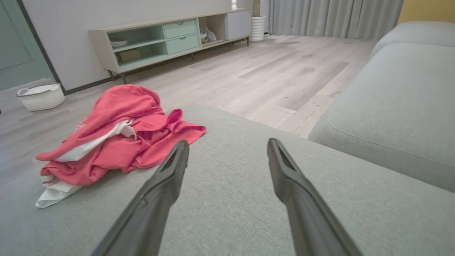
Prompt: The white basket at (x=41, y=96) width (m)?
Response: 0.20

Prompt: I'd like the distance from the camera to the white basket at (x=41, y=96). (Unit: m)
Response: 1.52

